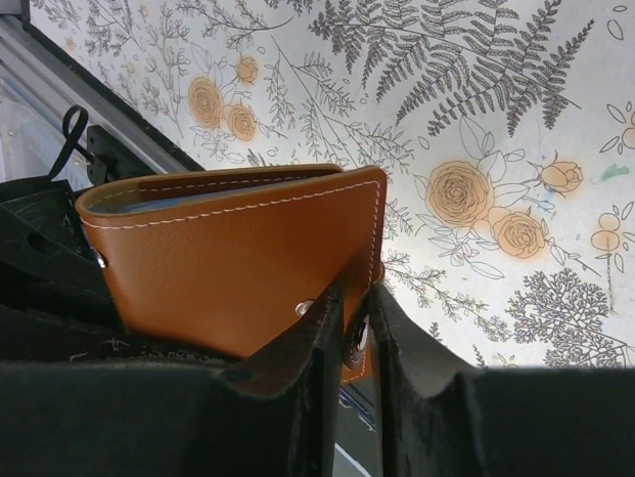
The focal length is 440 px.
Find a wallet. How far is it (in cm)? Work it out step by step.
Pixel: (222, 244)
Endpoints: (100, 264), (381, 275)
Size in the image = √((381 - 100)² + (275 - 264)²) = 281 px
True size ≈ 8.1 cm
Depth = focal length · true size / size in the image = 440 · 8.1 / 281 = 12.7 cm
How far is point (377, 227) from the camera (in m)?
0.134
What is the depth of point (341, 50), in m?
0.266
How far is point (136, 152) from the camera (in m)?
0.414
